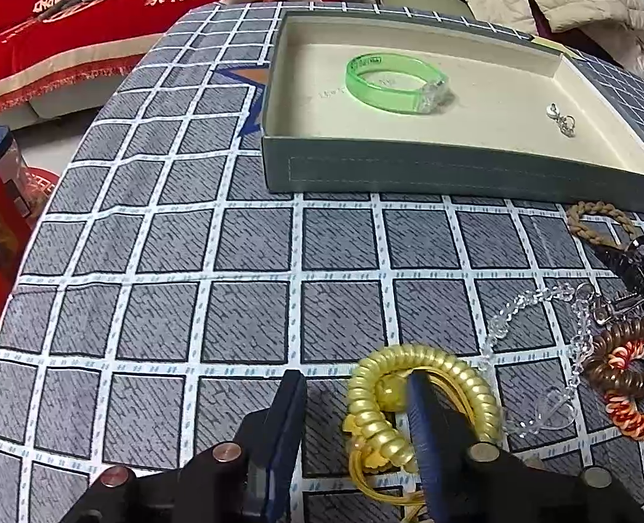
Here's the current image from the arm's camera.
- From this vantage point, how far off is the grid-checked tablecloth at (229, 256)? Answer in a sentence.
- Measured from the camera, the grid-checked tablecloth at (229, 256) is 17.0 centimeters away.
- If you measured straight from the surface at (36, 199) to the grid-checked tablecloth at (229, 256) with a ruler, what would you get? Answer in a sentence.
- As the crow flies, the surface at (36, 199) to the grid-checked tablecloth at (229, 256) is 48.1 centimeters.
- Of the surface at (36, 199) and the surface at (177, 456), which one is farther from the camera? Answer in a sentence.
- When the surface at (177, 456) and the surface at (36, 199) are compared by camera distance, the farther is the surface at (36, 199).
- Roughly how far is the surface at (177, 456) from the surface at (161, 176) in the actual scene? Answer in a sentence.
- The surface at (161, 176) lies at a distance from the surface at (177, 456) of about 15.1 centimeters.
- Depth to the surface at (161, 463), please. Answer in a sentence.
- The surface at (161, 463) sits 11.5 centimeters from the camera.
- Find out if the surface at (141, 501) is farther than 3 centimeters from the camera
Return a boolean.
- true
